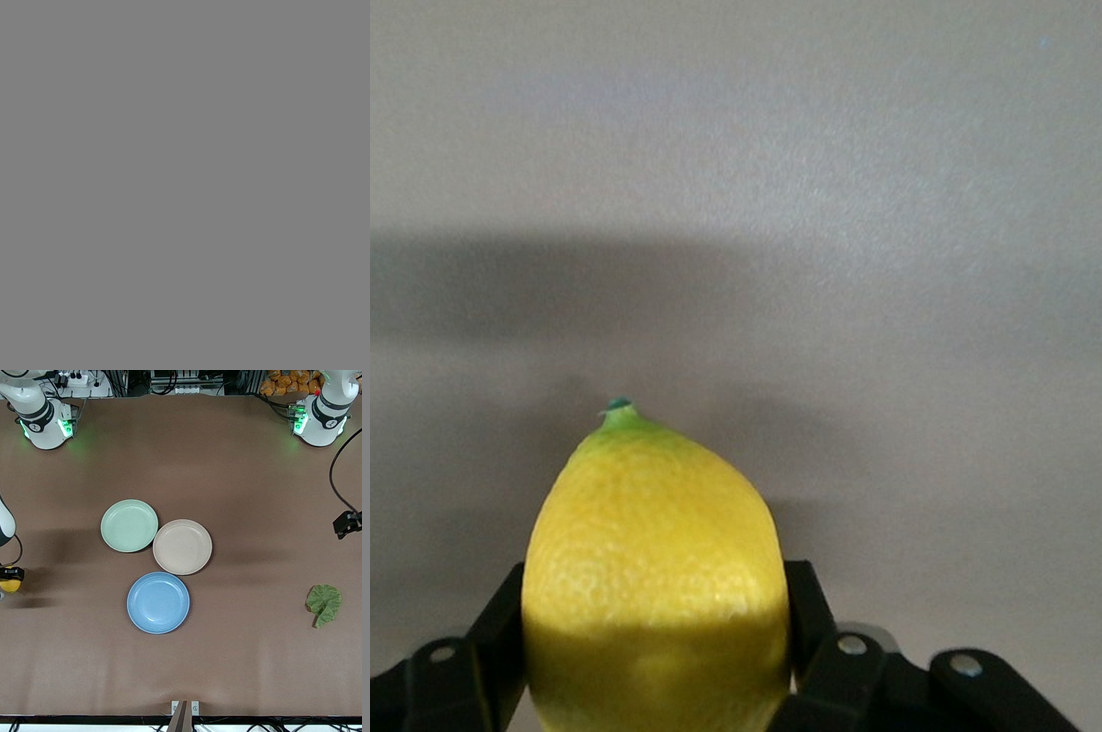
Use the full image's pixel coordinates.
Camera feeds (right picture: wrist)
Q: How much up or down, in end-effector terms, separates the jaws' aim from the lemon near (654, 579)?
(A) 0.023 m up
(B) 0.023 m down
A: (A) 0.023 m up
